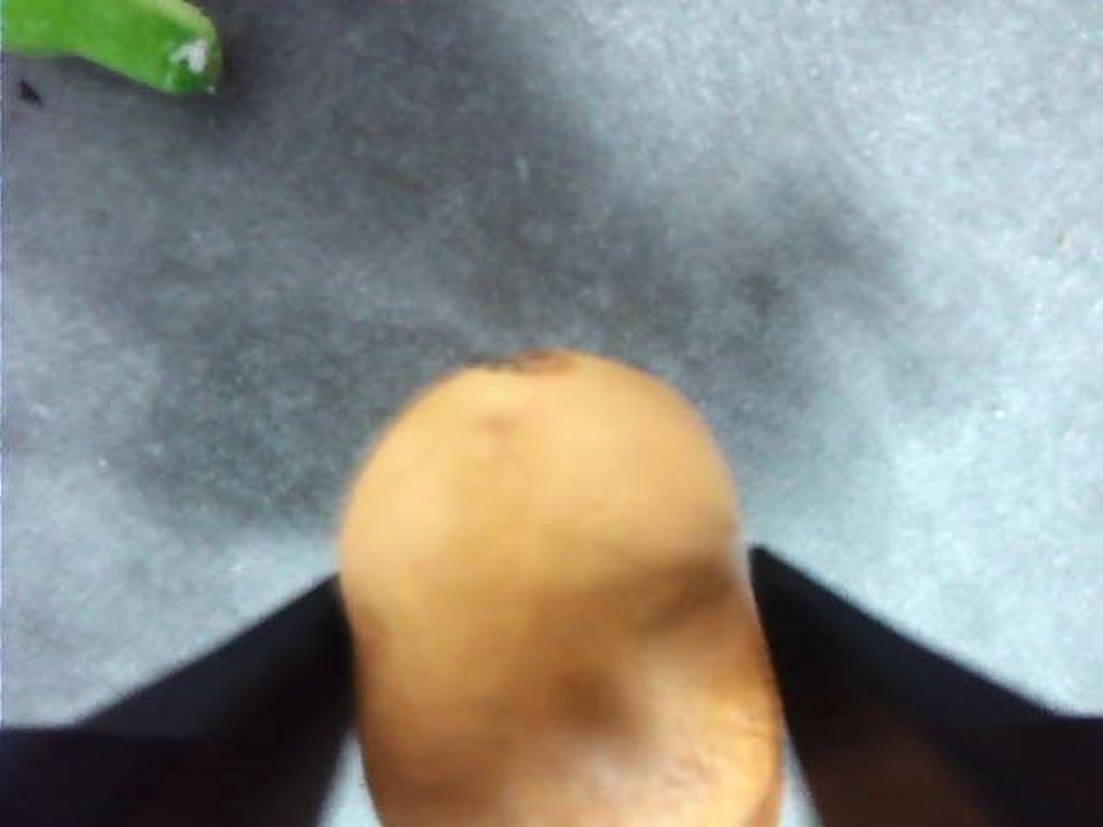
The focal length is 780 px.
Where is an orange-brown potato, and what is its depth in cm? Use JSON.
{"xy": [564, 664], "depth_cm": 8.8}
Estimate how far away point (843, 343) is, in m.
0.14
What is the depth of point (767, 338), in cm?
13.8
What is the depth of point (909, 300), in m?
0.14
